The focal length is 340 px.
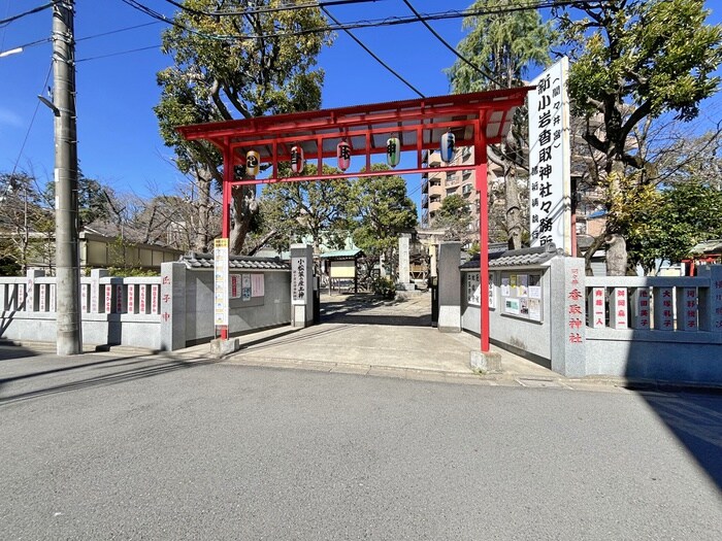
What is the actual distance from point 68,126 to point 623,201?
11639mm

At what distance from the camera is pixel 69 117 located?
291 inches

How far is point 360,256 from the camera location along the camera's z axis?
2478 centimetres

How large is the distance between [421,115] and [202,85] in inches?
284

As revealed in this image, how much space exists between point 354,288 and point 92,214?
1885cm

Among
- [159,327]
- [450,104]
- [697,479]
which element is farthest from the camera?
[159,327]

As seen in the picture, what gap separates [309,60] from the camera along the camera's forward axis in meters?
11.0

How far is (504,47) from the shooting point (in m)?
12.5

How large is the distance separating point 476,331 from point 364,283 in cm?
1789

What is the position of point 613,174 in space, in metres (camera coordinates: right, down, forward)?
(4.92, -1.87, 6.58)

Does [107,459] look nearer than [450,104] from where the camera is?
Yes

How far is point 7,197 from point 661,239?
24.2 meters

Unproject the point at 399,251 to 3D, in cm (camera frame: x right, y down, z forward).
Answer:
(259, -124, 2256)

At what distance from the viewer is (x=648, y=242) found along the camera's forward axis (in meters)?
11.3

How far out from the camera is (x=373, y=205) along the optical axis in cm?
2367

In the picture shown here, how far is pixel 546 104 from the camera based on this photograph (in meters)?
7.54

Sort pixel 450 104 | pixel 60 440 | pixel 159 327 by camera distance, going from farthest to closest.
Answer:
pixel 159 327, pixel 450 104, pixel 60 440

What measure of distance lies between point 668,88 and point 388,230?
18.8 meters

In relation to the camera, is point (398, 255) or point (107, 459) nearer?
point (107, 459)

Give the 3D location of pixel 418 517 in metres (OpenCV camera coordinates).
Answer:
(0.40, 1.74, 2.38)

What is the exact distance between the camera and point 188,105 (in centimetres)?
993

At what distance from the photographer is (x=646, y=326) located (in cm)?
566

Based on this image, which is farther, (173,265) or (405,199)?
(405,199)
